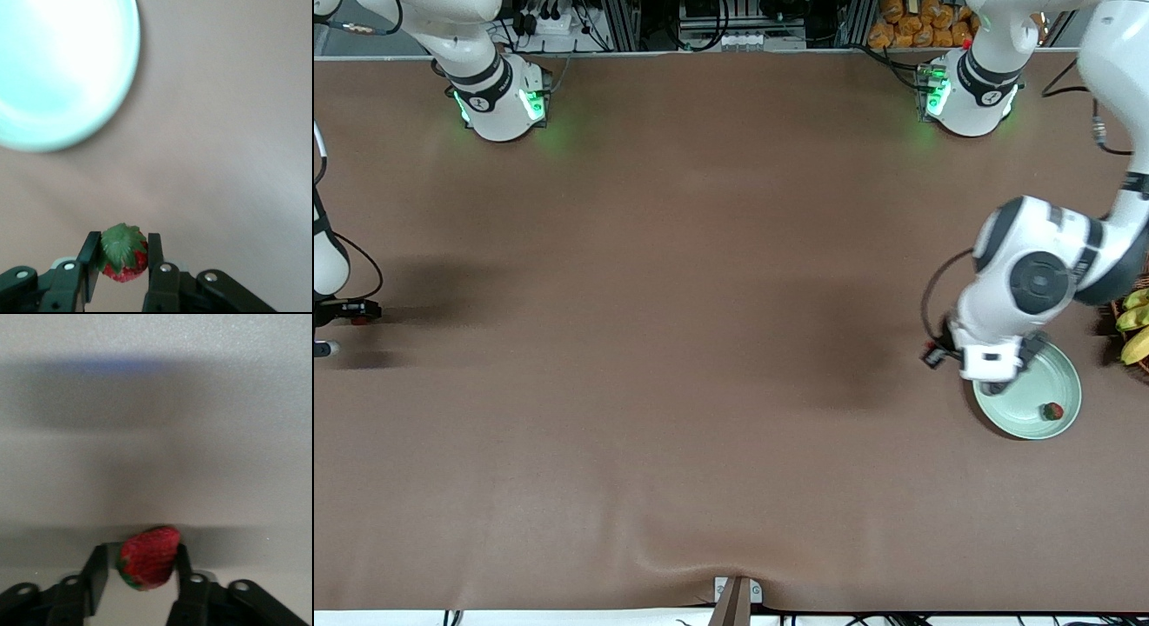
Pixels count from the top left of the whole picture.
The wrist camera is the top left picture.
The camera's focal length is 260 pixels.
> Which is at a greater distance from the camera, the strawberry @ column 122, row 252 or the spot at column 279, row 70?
spot at column 279, row 70
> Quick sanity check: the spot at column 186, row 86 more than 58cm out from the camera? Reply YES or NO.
NO.
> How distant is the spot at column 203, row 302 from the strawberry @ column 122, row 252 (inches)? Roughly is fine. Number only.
2
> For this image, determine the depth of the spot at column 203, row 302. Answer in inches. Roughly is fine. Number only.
4
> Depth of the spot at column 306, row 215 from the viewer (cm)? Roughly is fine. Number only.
26
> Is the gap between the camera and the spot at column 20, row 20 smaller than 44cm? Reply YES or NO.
YES.
